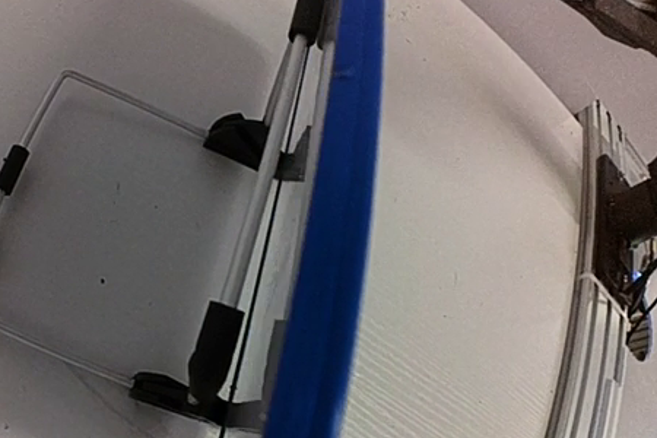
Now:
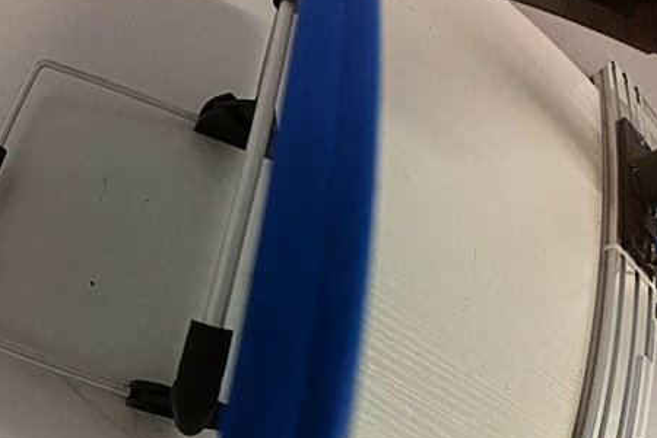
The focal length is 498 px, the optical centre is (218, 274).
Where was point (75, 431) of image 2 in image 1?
[80, 418]
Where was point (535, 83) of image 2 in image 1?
[522, 118]
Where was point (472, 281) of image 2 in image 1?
[452, 300]
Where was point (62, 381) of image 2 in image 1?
[70, 371]
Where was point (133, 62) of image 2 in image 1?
[149, 76]
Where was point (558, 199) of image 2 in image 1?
[537, 228]
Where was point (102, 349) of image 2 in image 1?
[109, 343]
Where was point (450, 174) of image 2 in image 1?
[436, 200]
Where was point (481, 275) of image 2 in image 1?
[460, 295]
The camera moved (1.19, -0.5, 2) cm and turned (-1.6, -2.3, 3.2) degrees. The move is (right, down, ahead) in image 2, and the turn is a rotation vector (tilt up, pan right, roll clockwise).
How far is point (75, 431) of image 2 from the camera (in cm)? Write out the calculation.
Same point in image 1: (80, 418)
Lens distortion: too large to triangulate
Depth by eye ≈ 22.0 cm
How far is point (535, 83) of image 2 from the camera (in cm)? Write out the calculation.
Same point in image 1: (522, 118)
Lens distortion: too large to triangulate
Depth by eye ≈ 41.7 cm
